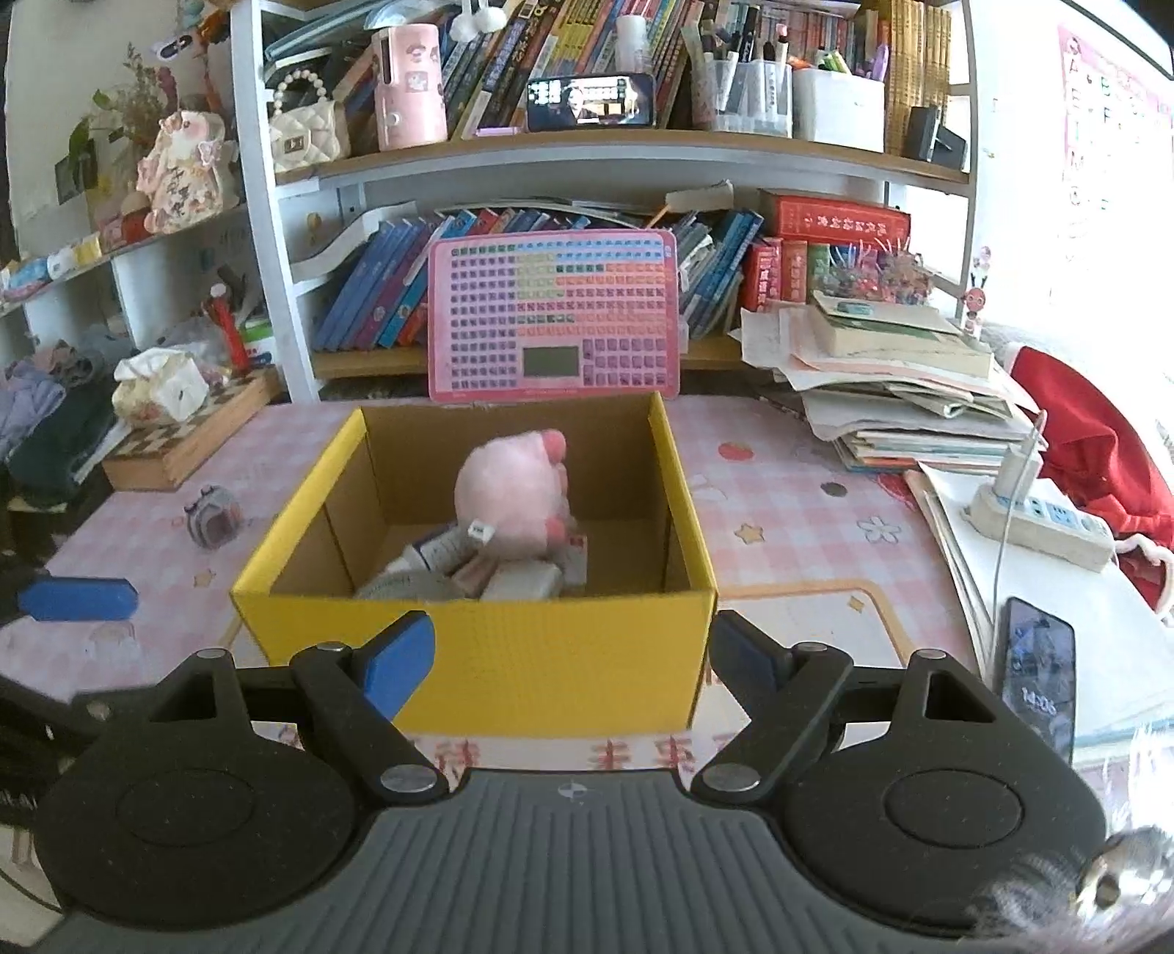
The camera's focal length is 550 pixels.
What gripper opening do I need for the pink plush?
It's about 7.2 centimetres across.
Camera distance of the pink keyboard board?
It's 66.3 centimetres away.
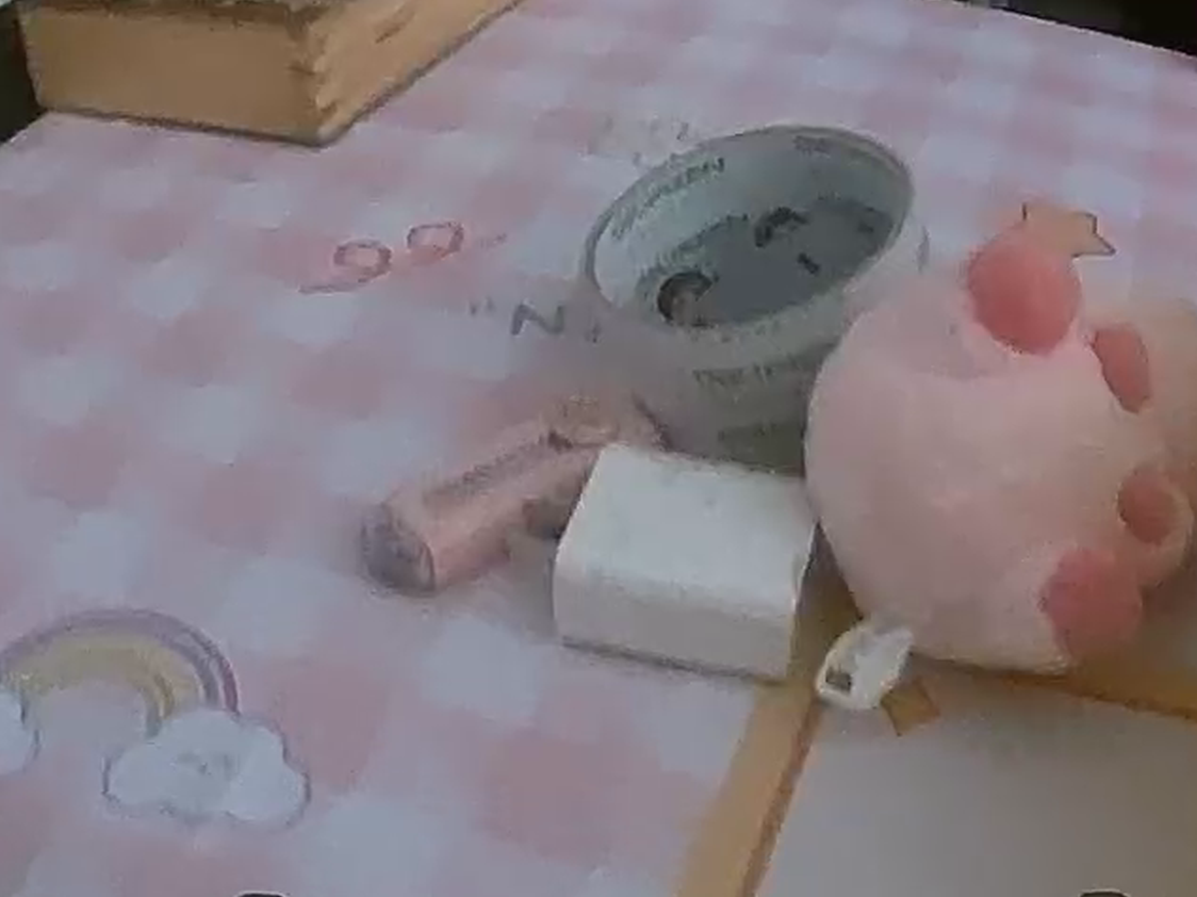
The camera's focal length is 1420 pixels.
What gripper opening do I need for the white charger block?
It's about 5.1 centimetres across.
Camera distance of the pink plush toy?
It's 25.9 centimetres away.
